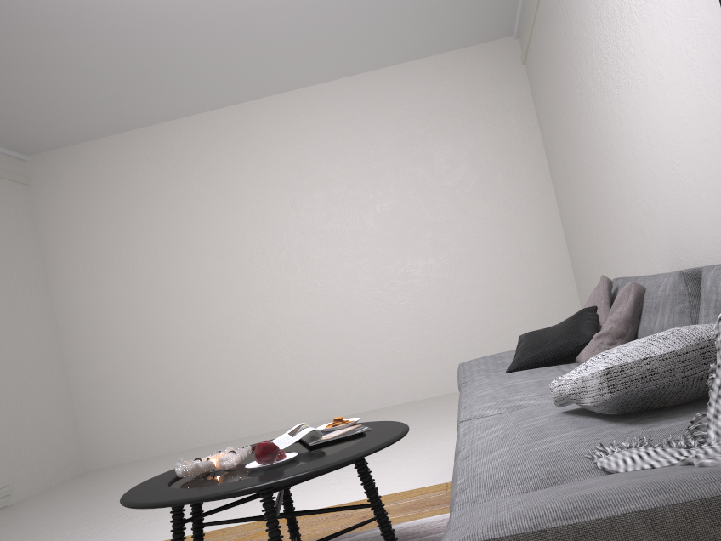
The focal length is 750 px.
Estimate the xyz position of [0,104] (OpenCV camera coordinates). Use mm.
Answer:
(-2929, -1353, 6353)

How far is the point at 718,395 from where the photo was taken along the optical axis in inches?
54.0

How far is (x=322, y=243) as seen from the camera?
7.37m

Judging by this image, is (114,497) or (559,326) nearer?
(559,326)

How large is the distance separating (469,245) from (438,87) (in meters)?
1.56

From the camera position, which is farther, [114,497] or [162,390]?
[162,390]

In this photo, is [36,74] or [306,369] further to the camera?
[306,369]

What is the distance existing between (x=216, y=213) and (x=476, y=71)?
289 cm

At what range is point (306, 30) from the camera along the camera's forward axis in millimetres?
6092

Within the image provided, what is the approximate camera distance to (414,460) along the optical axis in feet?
13.9

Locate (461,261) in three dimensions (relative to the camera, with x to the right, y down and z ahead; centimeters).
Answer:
(97, -9, 718)

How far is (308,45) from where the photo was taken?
21.1 ft

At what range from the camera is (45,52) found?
18.3 feet

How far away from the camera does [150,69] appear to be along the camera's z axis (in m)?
6.26

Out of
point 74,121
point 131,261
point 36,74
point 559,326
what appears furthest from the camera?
point 131,261

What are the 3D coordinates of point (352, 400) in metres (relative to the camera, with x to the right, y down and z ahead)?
(-0.08, 1.25, 7.27)

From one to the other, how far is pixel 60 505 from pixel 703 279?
502 centimetres

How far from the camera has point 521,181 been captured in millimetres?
7127

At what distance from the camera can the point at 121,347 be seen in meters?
7.61

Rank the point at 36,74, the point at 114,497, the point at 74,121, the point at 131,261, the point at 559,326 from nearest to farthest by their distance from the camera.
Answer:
the point at 559,326 → the point at 114,497 → the point at 36,74 → the point at 74,121 → the point at 131,261

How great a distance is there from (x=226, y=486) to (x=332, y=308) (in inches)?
205

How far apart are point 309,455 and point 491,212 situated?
5099 mm

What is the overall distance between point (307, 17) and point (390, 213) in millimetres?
2114
